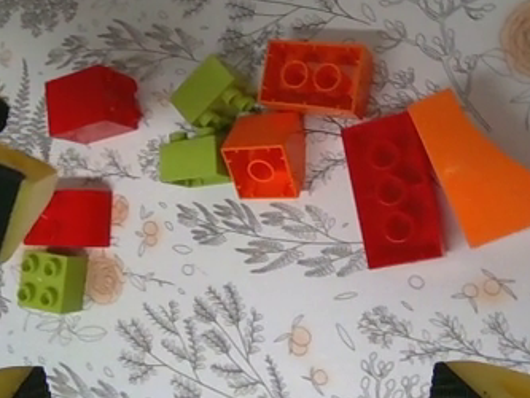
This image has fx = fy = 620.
If the image were mirrored left-to-right, which side would the lime green brick near (191, 163) be on relative to the green lego near (54, 279), left or right? -> Left
If the green lego near (54, 279) and the lime green brick near (191, 163) were packed into a tray keeping their left-to-right order from the photo, which end would the green lego near (54, 279) go in, right or left? -> Left
